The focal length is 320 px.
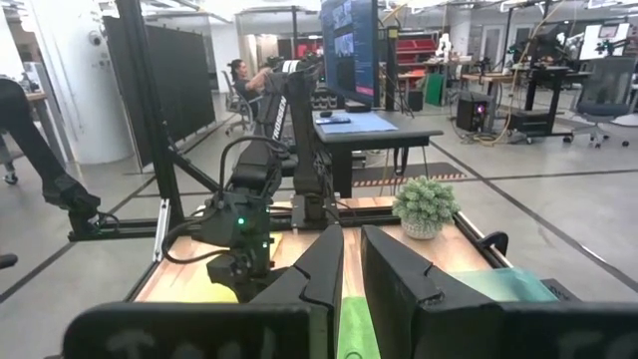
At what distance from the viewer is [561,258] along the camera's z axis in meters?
1.858

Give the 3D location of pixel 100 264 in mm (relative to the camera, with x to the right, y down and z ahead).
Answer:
(-1427, 548, 2095)

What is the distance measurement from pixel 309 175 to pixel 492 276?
0.421 meters

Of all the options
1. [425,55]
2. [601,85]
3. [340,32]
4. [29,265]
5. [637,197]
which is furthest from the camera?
[425,55]

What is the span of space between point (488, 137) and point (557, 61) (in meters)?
1.058

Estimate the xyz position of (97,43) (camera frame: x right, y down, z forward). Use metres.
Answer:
(-2.236, -1.389, 3.236)

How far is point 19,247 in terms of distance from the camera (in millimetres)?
2327

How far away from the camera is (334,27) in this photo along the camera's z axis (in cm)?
117.6

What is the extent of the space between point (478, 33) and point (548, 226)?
3240 millimetres

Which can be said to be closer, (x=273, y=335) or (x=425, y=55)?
(x=273, y=335)

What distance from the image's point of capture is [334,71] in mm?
1235

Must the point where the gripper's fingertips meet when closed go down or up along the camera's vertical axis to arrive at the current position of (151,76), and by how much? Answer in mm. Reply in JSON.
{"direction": "up", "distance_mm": 229}

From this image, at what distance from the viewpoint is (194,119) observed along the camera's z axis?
3.100m

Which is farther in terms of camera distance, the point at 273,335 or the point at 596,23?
the point at 596,23

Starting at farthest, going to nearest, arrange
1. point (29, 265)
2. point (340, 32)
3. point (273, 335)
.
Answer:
point (29, 265) → point (340, 32) → point (273, 335)

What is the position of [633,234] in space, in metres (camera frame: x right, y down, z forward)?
(2.021, 0.346, 2.057)

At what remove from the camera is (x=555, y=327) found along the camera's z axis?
0.116ft

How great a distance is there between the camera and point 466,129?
406.0 cm

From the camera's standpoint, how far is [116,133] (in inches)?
140.15

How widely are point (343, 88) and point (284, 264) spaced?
72.0 centimetres

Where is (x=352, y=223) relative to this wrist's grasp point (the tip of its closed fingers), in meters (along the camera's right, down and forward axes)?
(0.076, 0.092, 0.722)

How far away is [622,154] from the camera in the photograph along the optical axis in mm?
3409

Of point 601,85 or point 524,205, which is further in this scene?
point 601,85

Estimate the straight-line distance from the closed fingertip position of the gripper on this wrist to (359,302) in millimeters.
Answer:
502

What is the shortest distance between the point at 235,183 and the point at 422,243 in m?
0.453

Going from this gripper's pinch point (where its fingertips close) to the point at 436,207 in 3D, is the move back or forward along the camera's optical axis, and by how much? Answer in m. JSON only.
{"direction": "forward", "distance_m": 0.588}

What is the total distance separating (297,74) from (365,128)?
0.530 m
